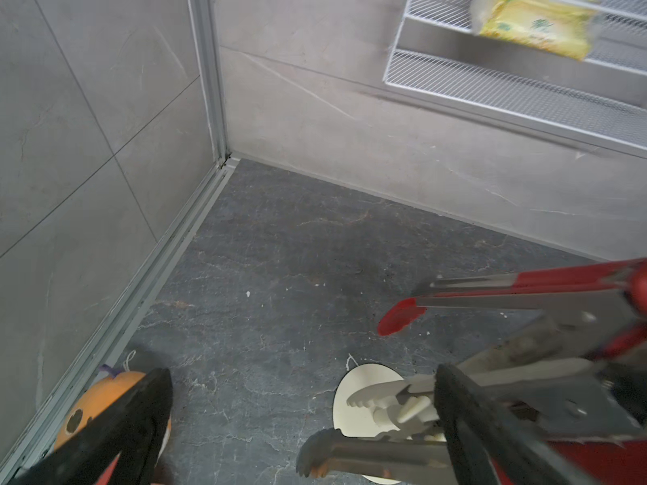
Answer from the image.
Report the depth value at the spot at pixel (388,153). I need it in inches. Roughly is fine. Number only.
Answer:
25
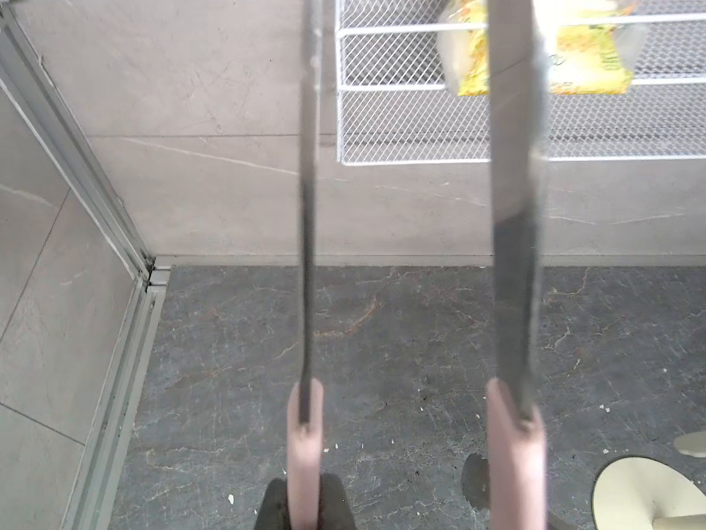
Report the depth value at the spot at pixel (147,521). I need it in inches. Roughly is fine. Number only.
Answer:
18
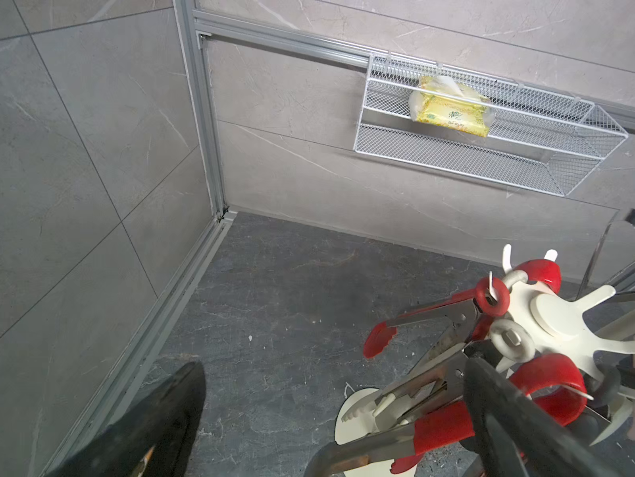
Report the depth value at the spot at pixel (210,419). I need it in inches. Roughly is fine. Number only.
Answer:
18
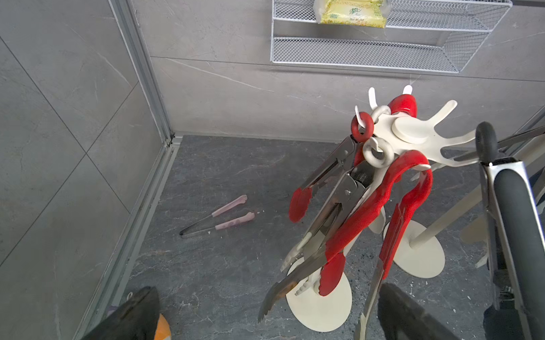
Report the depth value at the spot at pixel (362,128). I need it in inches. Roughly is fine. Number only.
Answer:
8
